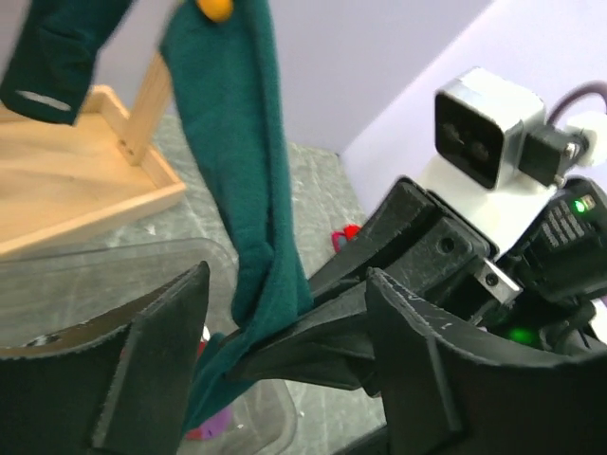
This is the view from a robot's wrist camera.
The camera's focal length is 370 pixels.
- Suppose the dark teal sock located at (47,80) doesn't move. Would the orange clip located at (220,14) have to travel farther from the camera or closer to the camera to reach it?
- Farther
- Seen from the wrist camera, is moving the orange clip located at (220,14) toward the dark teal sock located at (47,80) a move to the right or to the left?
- Left
